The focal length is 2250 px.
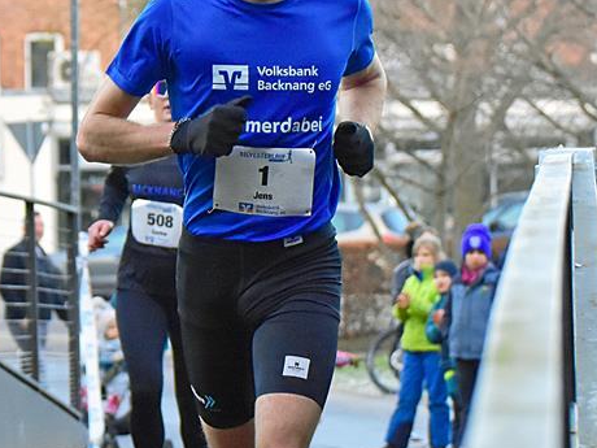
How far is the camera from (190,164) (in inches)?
216

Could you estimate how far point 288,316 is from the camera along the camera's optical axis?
17.3 ft

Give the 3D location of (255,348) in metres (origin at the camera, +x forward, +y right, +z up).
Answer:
(5.30, -0.10, -0.29)

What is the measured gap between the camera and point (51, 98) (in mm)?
46396

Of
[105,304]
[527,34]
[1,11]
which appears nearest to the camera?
[105,304]

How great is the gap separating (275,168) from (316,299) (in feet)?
1.06

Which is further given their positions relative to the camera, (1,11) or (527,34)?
(1,11)

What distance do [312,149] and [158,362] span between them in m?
3.22

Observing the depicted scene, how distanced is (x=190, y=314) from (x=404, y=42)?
2424 cm

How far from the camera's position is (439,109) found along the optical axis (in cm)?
3521

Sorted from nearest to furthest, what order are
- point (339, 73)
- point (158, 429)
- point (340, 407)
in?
point (339, 73) → point (158, 429) → point (340, 407)

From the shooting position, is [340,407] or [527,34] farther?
[527,34]

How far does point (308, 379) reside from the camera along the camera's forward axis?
5.20m

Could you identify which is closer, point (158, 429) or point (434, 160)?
point (158, 429)

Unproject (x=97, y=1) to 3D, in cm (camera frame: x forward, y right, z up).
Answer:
(4204, -368, 408)

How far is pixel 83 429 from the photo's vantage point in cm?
1391

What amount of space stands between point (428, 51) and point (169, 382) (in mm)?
6919

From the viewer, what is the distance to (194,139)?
5.19 meters

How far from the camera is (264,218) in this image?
5.38 meters

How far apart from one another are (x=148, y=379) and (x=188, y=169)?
3105 mm

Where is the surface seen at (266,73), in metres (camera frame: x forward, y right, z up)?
(5.37, -0.07, 0.36)

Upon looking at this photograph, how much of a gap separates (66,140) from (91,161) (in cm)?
4764

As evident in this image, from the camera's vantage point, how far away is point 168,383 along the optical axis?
81.4ft
